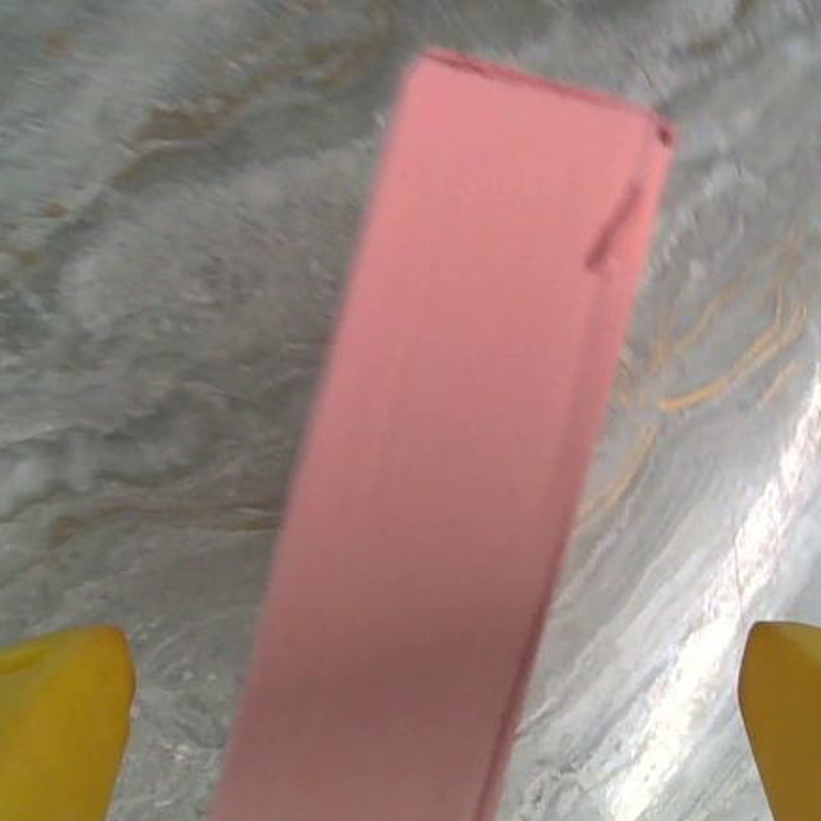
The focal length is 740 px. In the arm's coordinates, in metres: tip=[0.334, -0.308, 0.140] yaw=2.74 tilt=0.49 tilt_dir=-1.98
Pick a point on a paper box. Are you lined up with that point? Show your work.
Paper box: at (463, 448)
Spot straight below the gripper: (434, 629)
Offset right in the picture ≈ 0.004 m
Offset up in the picture ≈ 0.028 m
Picture right, in the arm's axes = (cos(yaw), sin(yaw)) = (cos(2.74), sin(2.74)) = (-0.920, 0.391)
Picture up, in the arm's axes = (-sin(yaw), cos(yaw)) = (-0.391, -0.920)
Move = offset right × picture right + offset up × picture up = 0.004 × (-0.920, 0.391) + 0.028 × (-0.391, -0.920) = (-0.015, -0.024) m
Goal = tip + move = (0.334, -0.308) + (-0.015, -0.024) = (0.319, -0.332) m
Distance to move = √((-0.015)² + (-0.024)²) = 0.028 m
Lined up (within 0.02 m)? 0.028 ≥ 0.02, so no
